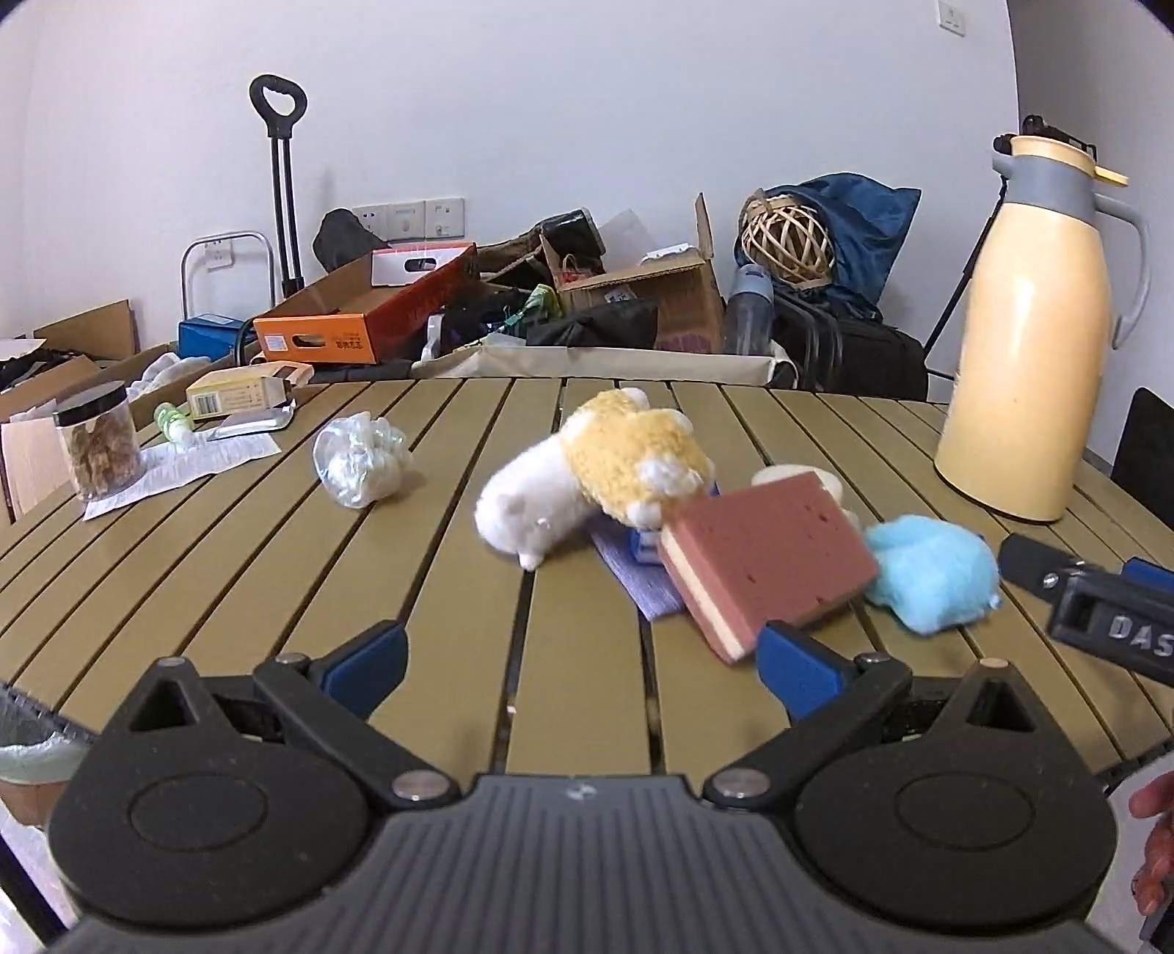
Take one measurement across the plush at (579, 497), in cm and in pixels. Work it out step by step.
True size ≈ 11.8 cm
Edge pixels: (509, 553), (684, 416)
Apparent size = sqrt((684 - 509)^2 + (553 - 416)^2) = 222 px
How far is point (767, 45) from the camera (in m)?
0.84
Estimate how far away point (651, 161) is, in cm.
98.1
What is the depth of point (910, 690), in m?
0.08
